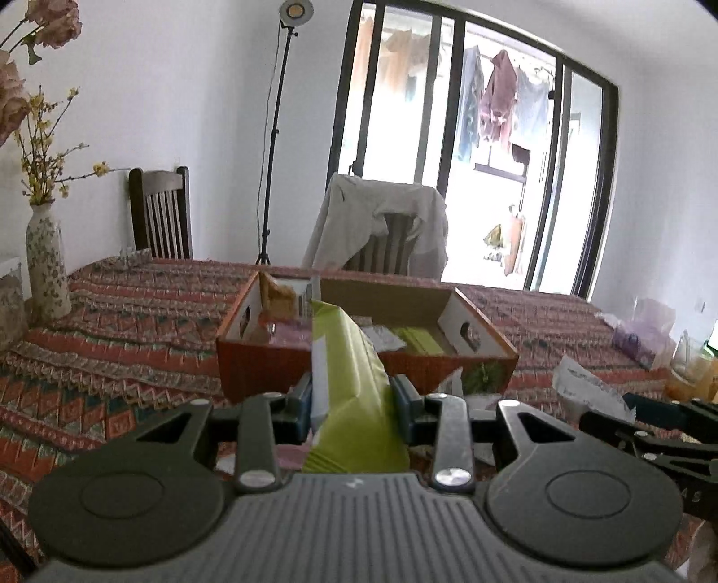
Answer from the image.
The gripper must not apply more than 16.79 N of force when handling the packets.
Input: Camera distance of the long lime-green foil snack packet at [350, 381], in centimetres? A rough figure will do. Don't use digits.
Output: twelve centimetres
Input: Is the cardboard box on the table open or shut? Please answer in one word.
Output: Open
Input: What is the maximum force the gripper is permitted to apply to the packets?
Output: The gripper is permitted to apply a maximum force of 16.79 N.
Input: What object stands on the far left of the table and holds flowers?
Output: It is a tall, pale vase with a floral pattern.
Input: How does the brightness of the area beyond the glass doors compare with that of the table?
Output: The area beyond the glass doors is very bright and partly washed out, whereas the table is noticeably darker.
